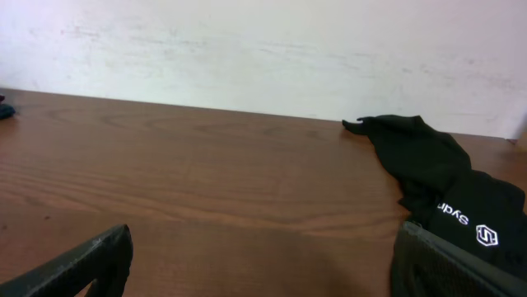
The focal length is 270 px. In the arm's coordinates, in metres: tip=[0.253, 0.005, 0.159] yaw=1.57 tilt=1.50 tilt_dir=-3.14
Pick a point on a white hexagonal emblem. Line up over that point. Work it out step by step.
White hexagonal emblem: pixel (486, 236)
Going straight down, the gripper lands: below the picture
Error right in the picture ≈ 0.244 m
Error up in the picture ≈ 0.137 m
Picture right, in the arm's axes = (cos(yaw), sin(yaw)) = (cos(1.57), sin(1.57)) = (0.001, 1.000)
Picture up, in the arm's axes = (-sin(yaw), cos(yaw)) = (-1.000, 0.001)
Move = error right * picture right + error up * picture up = 0.244 * (0.001, 1.000) + 0.137 * (-1.000, 0.001) = (-0.137, 0.244) m
Target = tip + move = (0.253, 0.005) + (-0.137, 0.244) = (0.116, 0.249) m
Distance to move = sqrt((-0.137)^2 + 0.244^2) = 0.280 m
Lined up before the move (within 0.02 m)? 0.280 >= 0.02, so no
